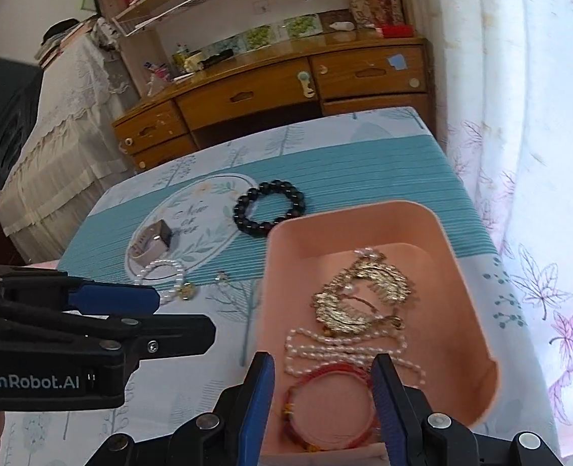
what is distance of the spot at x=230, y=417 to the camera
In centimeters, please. 7.4 cm
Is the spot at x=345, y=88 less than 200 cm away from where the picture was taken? Yes
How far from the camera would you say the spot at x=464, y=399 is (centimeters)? 14.2 cm
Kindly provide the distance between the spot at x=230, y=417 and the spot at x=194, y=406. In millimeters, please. 160 mm
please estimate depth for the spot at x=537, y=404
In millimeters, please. 123 mm
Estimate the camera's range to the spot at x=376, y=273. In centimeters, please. 23.5 cm
